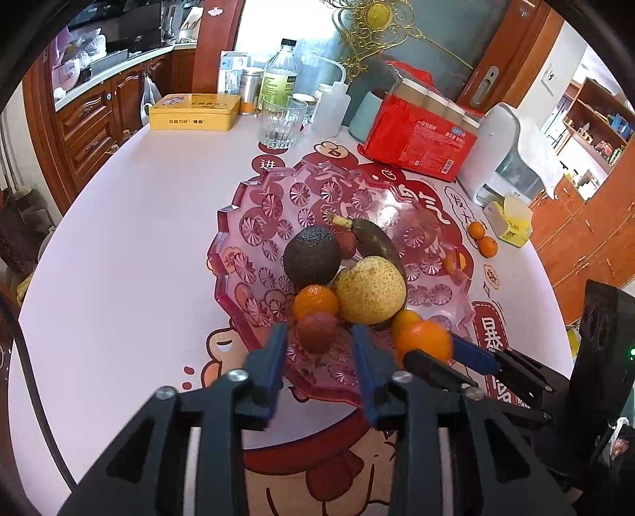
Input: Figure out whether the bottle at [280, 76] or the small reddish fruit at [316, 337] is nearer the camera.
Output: small reddish fruit
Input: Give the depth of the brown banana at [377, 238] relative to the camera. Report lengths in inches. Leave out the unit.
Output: 10.8
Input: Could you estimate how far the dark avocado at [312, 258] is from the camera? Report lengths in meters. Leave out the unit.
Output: 0.221
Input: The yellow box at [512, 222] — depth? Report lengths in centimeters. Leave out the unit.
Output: 46.5
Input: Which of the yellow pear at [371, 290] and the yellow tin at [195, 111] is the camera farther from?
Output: yellow tin
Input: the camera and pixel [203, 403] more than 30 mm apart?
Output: Yes
